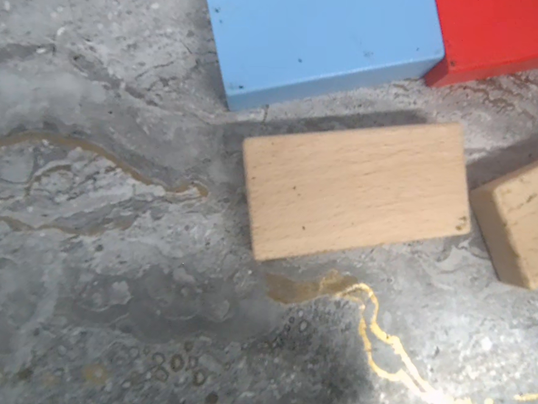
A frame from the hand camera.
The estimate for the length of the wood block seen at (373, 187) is 2.3 inches.
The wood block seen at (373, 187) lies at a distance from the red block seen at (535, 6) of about 2.7 inches.
